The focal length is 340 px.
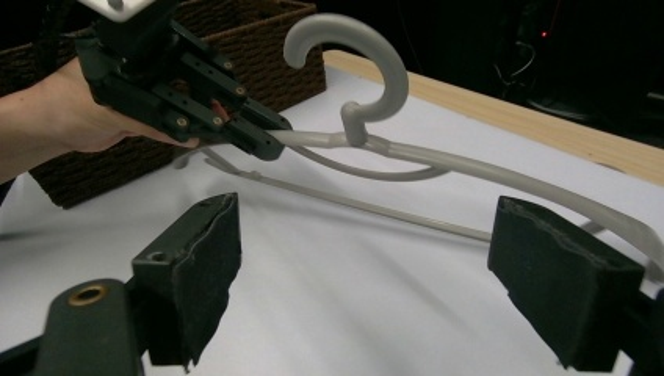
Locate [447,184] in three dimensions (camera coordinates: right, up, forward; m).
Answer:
(0.114, 0.004, 0.335)

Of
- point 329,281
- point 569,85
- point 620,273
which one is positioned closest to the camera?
point 620,273

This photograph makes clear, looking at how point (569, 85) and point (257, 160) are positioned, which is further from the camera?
point (569, 85)

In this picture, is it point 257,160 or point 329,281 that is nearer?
point 329,281

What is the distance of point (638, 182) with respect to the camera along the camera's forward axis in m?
0.303

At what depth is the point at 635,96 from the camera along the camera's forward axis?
1.190 metres

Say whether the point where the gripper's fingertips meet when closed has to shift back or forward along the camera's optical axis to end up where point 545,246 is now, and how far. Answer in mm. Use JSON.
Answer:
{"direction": "back", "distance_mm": 34}

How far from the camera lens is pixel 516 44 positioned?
1480 millimetres

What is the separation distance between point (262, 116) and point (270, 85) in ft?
0.775

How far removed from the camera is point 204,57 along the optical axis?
0.241 m

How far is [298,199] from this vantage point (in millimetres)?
346

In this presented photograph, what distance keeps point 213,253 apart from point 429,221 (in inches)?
9.83

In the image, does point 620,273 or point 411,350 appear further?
point 411,350

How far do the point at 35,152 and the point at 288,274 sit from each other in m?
0.227

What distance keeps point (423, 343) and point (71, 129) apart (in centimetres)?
29.8

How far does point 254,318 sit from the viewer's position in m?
0.253

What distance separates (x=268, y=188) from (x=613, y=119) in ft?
4.937

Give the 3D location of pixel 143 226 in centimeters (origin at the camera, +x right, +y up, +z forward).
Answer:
(-19.2, -3.9, 34.6)

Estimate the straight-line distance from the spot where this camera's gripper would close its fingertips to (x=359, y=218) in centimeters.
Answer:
20.5

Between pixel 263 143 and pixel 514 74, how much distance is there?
163.9 cm

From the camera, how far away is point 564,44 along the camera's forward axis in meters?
1.395

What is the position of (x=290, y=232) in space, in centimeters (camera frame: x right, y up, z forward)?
(-3.8, -4.1, 31.3)

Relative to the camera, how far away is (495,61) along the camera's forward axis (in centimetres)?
137.2

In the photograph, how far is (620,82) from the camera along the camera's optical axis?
4.007 feet

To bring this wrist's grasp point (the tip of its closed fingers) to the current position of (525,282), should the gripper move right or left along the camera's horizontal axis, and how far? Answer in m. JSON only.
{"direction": "right", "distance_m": 0.041}

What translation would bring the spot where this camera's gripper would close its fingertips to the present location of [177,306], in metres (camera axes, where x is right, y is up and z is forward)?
(-0.038, -0.016, -0.048)

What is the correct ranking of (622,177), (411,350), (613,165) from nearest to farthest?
(411,350) < (622,177) < (613,165)
